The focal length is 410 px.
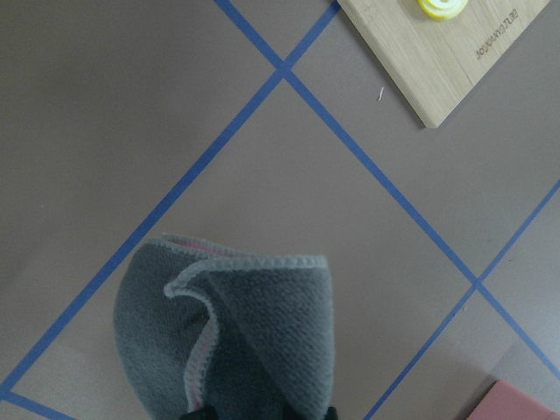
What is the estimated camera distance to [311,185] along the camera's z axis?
0.423 meters

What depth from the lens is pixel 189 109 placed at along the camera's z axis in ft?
1.185

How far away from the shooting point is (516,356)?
2.046 feet

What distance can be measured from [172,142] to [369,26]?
215mm

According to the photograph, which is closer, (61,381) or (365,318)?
(61,381)

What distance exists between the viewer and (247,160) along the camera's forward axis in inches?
15.43

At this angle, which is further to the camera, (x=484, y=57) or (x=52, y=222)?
(x=484, y=57)

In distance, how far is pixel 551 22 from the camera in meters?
0.481

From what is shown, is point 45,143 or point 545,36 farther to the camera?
point 545,36

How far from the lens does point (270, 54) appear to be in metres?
0.375

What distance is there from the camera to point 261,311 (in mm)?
148

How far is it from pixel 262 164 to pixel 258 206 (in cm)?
4.2

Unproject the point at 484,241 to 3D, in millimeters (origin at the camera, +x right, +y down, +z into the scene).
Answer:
(268, 38, 534)

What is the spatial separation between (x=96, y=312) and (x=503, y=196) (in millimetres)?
495

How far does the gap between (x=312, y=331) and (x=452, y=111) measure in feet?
1.305

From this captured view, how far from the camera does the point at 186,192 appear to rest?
37.9cm

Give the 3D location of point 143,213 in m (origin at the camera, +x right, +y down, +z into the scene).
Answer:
(-0.124, 0.001, 0.370)
